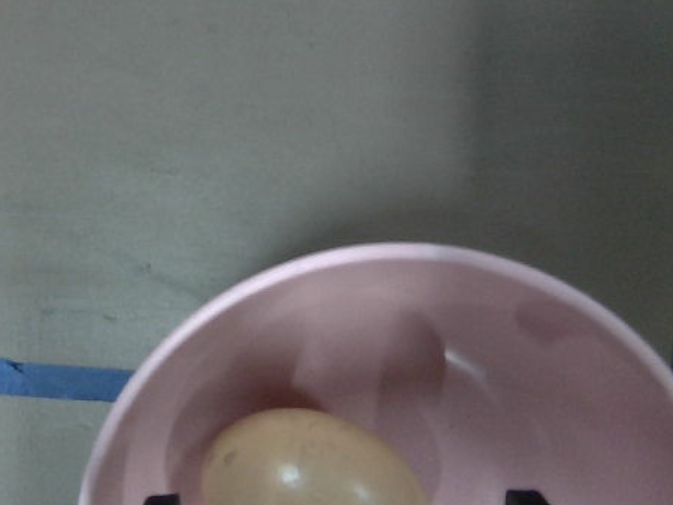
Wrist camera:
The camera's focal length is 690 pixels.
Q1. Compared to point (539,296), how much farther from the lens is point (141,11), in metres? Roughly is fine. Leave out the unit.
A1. 0.05

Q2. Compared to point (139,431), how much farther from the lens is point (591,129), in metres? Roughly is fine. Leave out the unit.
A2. 0.04

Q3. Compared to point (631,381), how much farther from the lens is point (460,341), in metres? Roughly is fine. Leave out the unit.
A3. 0.04

